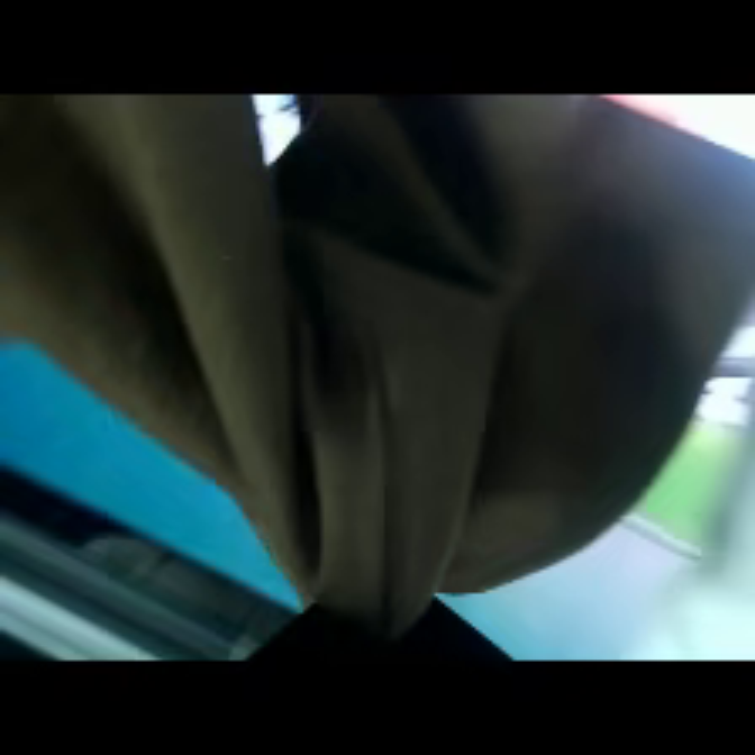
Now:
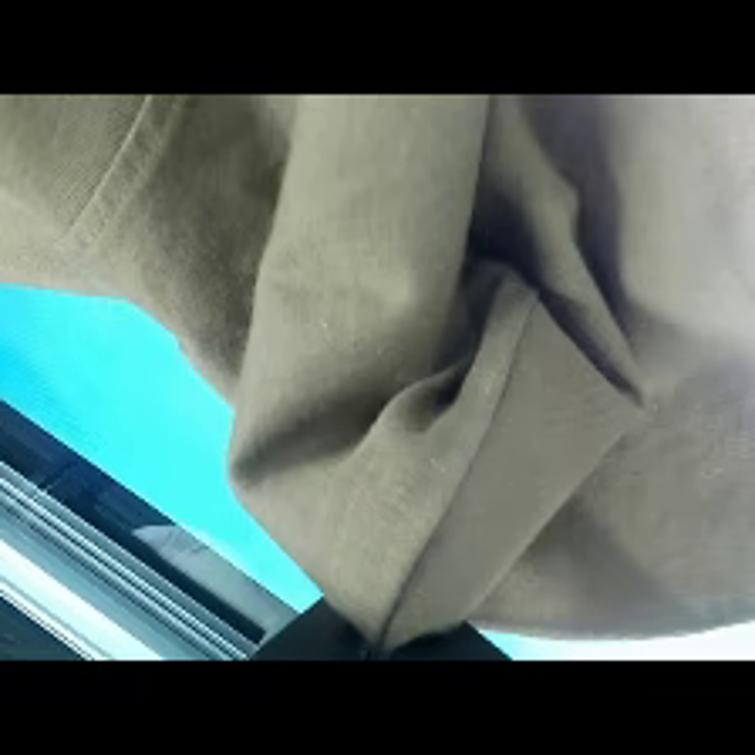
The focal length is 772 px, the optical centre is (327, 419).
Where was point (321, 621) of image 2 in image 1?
on the gripper
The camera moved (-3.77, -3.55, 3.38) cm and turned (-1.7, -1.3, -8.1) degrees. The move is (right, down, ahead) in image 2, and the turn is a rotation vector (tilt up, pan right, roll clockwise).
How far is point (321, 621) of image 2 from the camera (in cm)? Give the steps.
Match in image 1: it moves with the camera, so can't triangulate
Depth ≈ 12.8 cm
